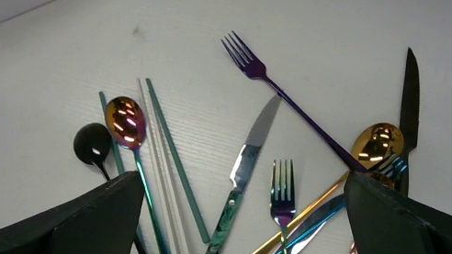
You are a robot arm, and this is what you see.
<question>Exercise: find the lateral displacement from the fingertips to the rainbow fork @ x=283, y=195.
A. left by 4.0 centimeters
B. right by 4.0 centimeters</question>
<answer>B</answer>
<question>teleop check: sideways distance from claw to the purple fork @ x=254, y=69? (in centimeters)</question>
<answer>Right by 1.2 centimeters</answer>
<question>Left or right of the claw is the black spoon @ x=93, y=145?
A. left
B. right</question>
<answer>A</answer>
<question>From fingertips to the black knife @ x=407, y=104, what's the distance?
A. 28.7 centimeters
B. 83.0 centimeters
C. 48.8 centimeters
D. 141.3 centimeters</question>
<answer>A</answer>
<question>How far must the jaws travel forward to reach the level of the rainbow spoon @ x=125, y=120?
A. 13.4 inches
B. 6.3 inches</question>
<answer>B</answer>
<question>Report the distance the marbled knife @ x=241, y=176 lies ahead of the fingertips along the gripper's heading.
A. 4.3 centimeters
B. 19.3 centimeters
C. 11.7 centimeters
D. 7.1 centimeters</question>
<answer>C</answer>
